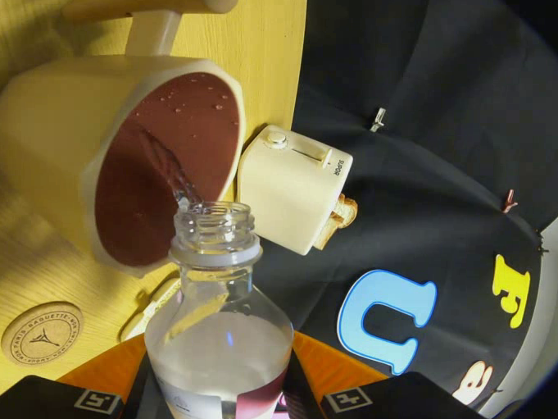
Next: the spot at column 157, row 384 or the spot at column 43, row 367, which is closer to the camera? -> the spot at column 157, row 384
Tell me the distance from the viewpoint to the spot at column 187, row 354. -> around 80 millimetres
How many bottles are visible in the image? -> There is one bottle.
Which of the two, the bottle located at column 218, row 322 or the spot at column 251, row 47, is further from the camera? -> the spot at column 251, row 47
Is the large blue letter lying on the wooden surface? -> No, it is not.
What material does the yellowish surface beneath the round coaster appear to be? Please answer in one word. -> Wood
